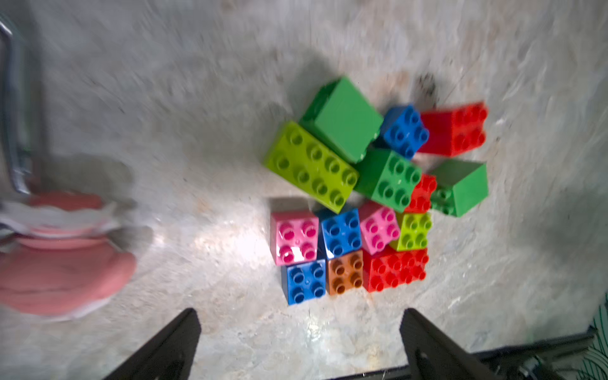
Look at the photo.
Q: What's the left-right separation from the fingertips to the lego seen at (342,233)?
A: Probably 0.033 m right.
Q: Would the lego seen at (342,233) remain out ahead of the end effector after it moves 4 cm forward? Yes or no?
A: Yes.
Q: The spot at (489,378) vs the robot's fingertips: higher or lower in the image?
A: The spot at (489,378) is lower in the image.
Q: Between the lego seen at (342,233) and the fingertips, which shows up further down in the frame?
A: In the frame, the fingertips appear further down.
